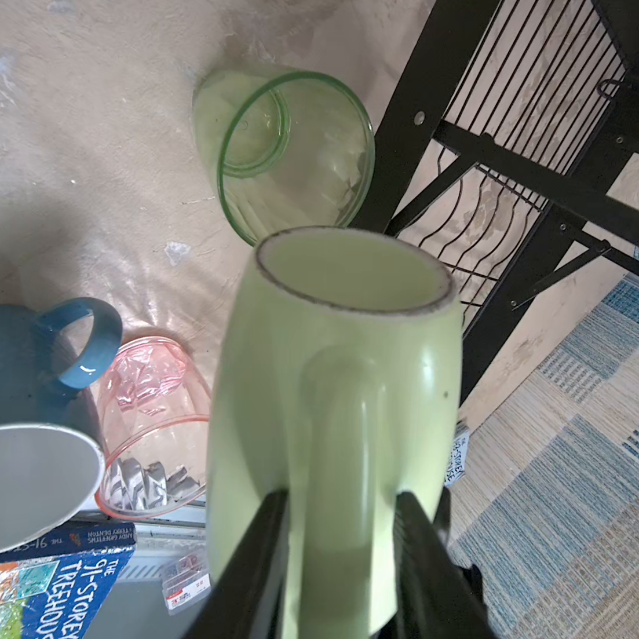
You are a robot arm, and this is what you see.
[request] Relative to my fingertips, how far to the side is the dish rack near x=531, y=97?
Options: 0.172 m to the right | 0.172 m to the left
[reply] 0.172 m to the right
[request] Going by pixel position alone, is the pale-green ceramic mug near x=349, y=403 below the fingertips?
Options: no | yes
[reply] no
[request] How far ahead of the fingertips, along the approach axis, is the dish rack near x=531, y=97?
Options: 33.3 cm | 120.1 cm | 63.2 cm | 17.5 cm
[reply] 33.3 cm
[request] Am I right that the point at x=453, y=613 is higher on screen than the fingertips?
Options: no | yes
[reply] no
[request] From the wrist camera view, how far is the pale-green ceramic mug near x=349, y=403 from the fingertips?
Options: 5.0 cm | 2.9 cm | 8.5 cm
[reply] 2.9 cm
